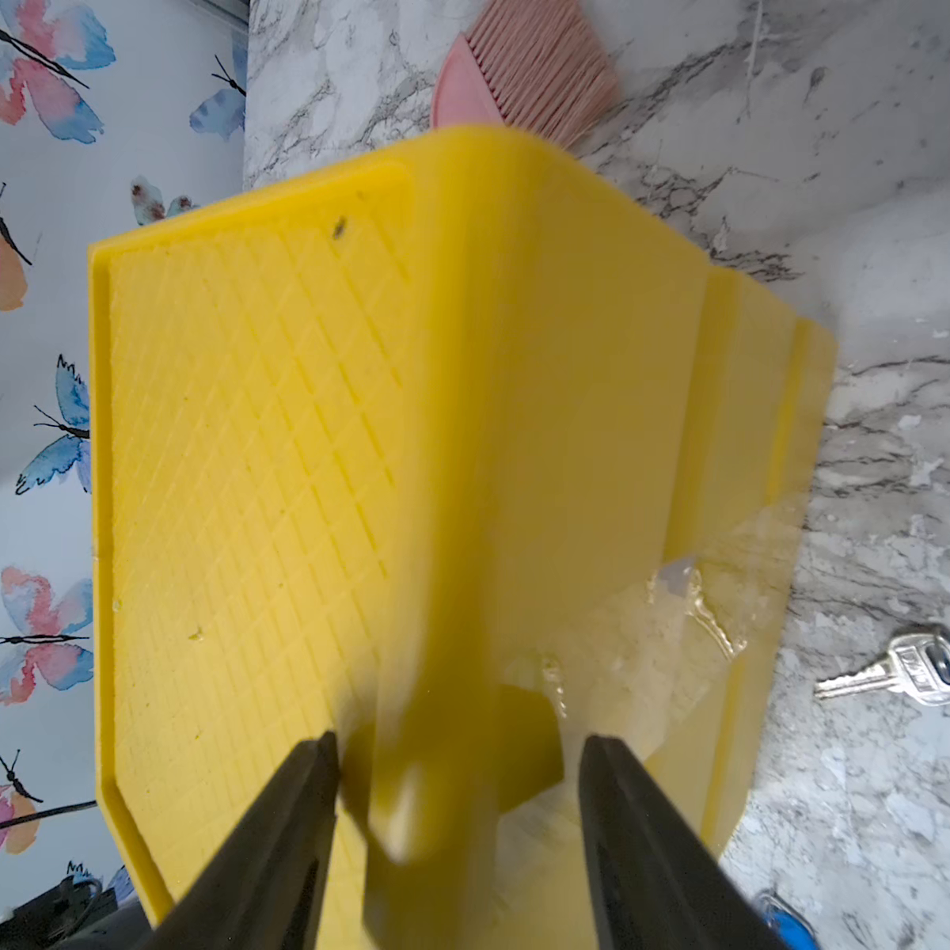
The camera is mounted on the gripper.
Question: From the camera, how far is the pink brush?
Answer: 30.5 centimeters

